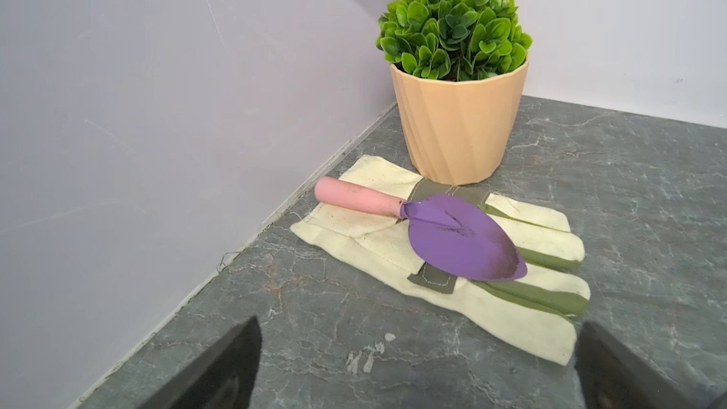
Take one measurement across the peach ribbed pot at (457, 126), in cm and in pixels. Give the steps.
Physical span ≈ 11.1 cm
Edges: (402, 126), (514, 120)
Span in the image = √((514 − 402)² + (126 − 120)²) = 112 px
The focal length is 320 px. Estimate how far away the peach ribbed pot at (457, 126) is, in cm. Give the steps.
Distance from the camera = focal length × physical span / span in the image = 320 × 11.1 / 112 = 31.7 cm
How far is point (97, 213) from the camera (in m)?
0.246
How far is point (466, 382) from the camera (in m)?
0.209
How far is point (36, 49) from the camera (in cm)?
20.2
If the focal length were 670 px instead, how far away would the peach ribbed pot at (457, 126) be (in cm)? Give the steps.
Distance from the camera = focal length × physical span / span in the image = 670 × 11.1 / 112 = 66.4 cm
